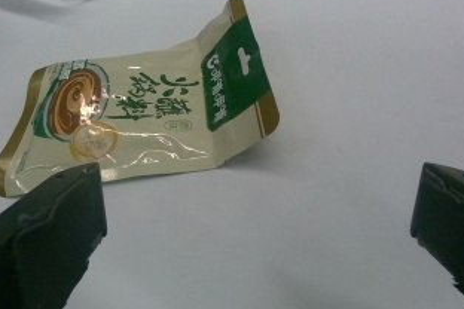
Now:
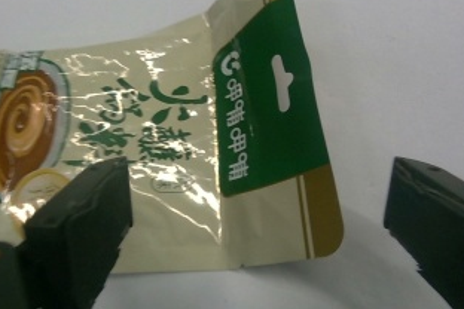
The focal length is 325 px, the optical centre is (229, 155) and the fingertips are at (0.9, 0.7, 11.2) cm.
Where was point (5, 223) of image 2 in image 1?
[66, 153]
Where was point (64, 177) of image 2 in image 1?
[106, 125]
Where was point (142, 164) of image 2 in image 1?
[157, 117]
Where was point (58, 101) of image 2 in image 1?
[101, 85]
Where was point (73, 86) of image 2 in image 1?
[110, 77]
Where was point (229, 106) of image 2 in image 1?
[213, 84]
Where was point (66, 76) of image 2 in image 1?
[105, 72]
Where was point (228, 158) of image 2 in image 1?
[213, 110]
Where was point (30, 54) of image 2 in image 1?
[79, 61]
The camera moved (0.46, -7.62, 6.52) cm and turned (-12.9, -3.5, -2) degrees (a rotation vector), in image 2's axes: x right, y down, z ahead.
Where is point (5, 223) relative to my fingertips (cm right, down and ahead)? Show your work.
Match in image 1: (66, 153)
Lens distortion: small
Corrected for the turn = (66, 153) rotated by (12.9, 3.5, 2) degrees = (87, 74)
Disparity in y = 74 - 223 = -149 px
Pixels from centre = 74 - 155 = -81 px
Depth = (focal length × move down - pixels from centre × move ahead) / disparity = (325 × (-7.62) - (-81) × 6.52) / (-149) = (-2476.5 - (-528.12)) / (-149) = -1948.38 / (-149) = 13.1 cm
Right of the camera ≈ -9.2 cm
Down from the camera ≈ 2.8 cm
From the fingertips = (right, down, depth) - fingertips = (-9.2, 2.8, 13.1) - (0.9, 0.7, 11.2) = (-10.1, 2.1, 1.9) cm
Between the fingers? no
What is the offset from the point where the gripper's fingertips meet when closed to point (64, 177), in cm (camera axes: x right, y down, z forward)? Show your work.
Match in image 1: (106, 125)
Lens distortion: small
Corrected for the turn = (106, 125) rotated by (12.9, 3.5, 2) degrees = (125, 46)
Disparity in y = 46 - 177 = -131 px
Pixels from centre = 46 - 155 = -109 px
Depth = (focal length × move down - pixels from centre × move ahead) / disparity = (325 × (-7.62) - (-109) × 6.52) / (-131) = (-2476.5 - (-710.68)) / (-131) = -1765.82 / (-131) = 13.5 cm
Right of the camera = (x - centre x) × depth / focal length = (64 - 229) × 13.5 / 325 = -6.9 cm
Down from the camera = (y - centre y) × depth / focal length = (177 - 155) × 13.5 / 325 = 0.9 cm
From the fingertips = (right, down, depth) - fingertips = (-6.9, 0.9, 13.5) - (0.9, 0.7, 11.2) = (-7.8, 0.2, 2.3) cm
Between the fingers? no
